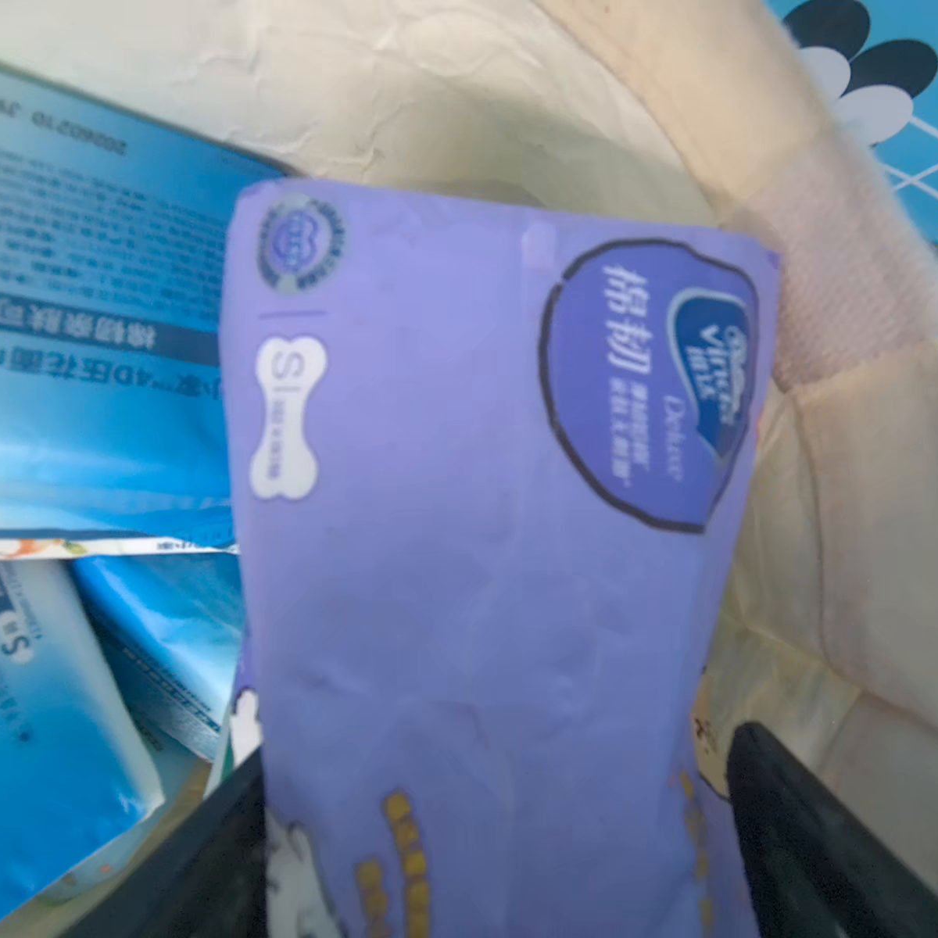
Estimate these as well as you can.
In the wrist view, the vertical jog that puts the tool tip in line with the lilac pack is 0.064 m up.
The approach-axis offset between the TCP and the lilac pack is 0.011 m.
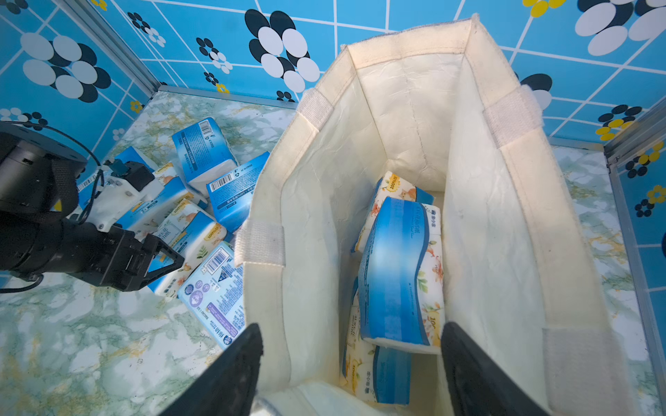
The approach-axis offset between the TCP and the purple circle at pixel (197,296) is 0.192 m.
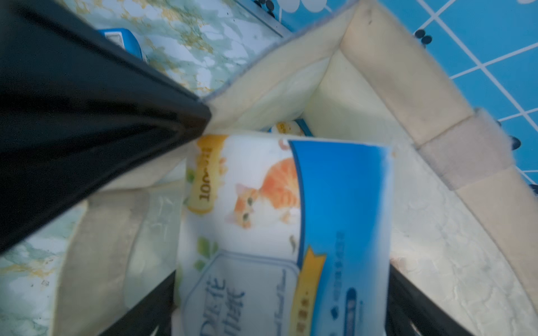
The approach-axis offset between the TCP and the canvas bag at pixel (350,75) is 0.076 m.
